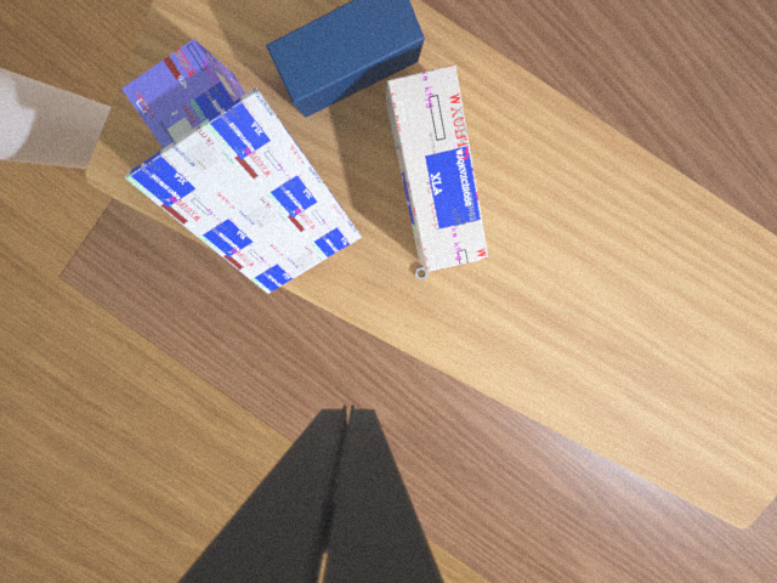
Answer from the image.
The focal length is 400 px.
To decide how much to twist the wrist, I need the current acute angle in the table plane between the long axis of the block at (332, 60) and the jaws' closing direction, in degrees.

25°

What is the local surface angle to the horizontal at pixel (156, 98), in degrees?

0°

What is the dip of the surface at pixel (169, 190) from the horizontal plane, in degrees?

40°

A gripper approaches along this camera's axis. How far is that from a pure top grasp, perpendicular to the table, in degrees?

13°

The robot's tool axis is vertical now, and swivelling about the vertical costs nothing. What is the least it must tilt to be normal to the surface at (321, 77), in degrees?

0°

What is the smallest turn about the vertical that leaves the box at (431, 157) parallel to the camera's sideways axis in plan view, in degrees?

77°

